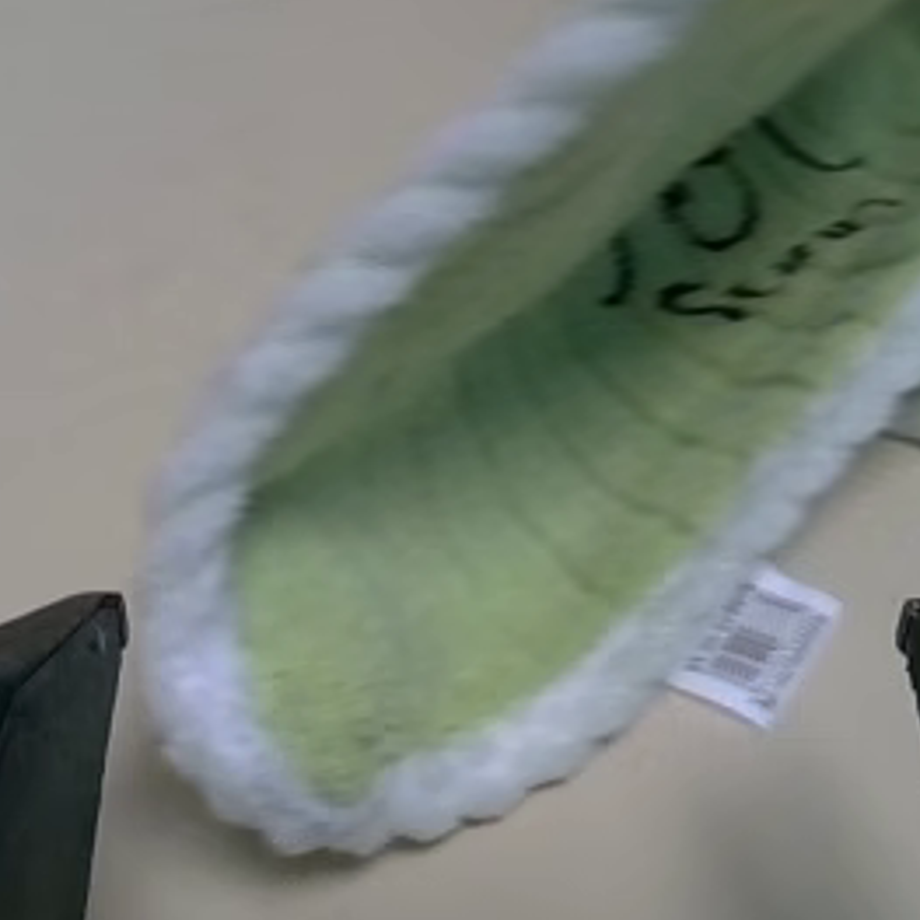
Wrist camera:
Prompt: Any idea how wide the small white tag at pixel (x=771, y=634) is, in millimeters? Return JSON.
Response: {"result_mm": 14}

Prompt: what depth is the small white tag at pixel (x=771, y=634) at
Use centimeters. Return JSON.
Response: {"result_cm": 19.2}

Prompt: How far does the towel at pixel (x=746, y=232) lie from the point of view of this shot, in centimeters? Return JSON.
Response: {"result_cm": 24.8}

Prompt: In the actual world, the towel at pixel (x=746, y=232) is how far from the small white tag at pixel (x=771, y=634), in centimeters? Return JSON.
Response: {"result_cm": 8.8}

